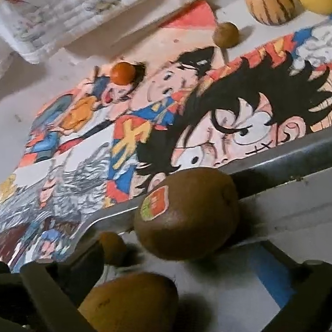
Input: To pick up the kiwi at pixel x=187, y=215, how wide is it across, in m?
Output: 0.062
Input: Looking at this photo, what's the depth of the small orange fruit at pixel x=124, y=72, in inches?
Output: 16.4
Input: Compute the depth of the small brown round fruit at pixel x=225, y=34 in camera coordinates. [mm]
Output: 323
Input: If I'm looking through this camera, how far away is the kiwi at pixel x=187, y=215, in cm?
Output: 16.9
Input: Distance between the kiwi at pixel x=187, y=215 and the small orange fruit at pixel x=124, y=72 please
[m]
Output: 0.300
